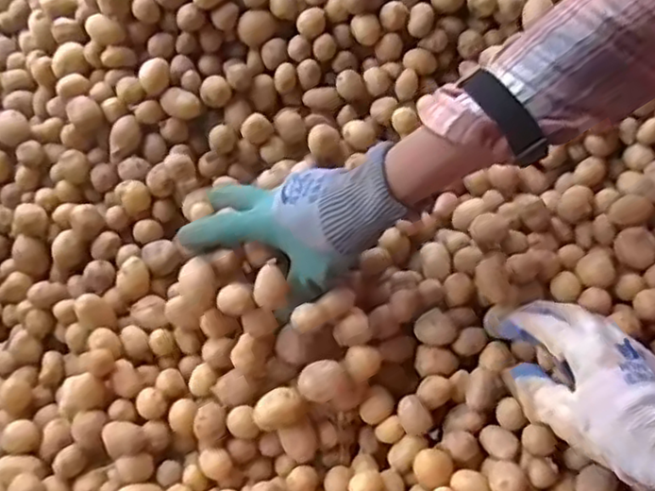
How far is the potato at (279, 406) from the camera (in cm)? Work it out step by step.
Edge pixels: (253, 409), (306, 409)
Physical span ≈ 4.1 cm
Span in the image = 306 - 253 = 53 px
Focal length ≈ 670 px
Distance from the camera = focal length · physical span / span in the image = 670 · 4.1 / 53 = 51.8 cm
